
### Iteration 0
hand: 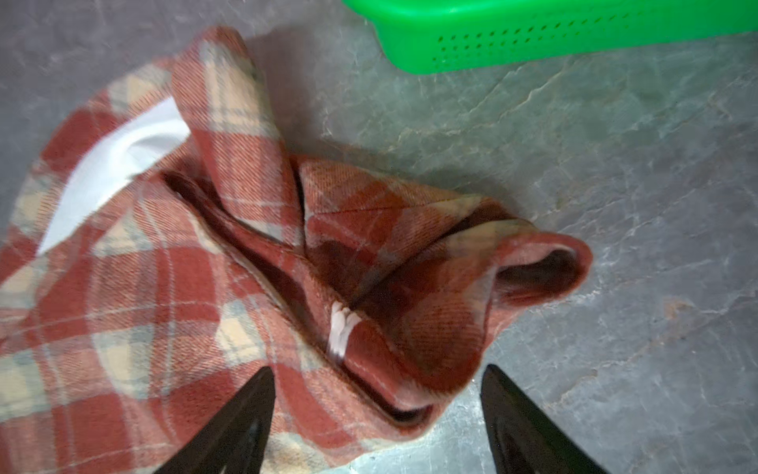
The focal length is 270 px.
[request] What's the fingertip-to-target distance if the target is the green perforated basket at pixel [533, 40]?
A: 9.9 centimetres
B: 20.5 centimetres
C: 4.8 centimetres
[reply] B

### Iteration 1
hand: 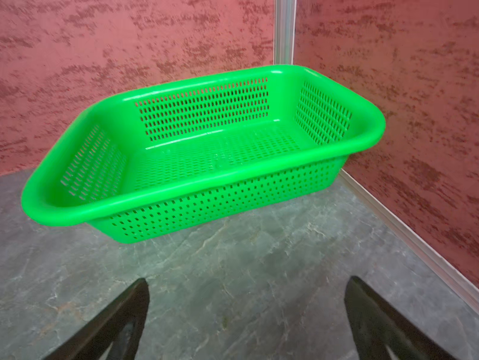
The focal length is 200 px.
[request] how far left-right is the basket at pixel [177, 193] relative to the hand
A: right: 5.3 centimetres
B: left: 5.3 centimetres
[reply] B
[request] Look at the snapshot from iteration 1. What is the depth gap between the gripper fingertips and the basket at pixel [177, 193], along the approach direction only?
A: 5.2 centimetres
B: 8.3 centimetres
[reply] B
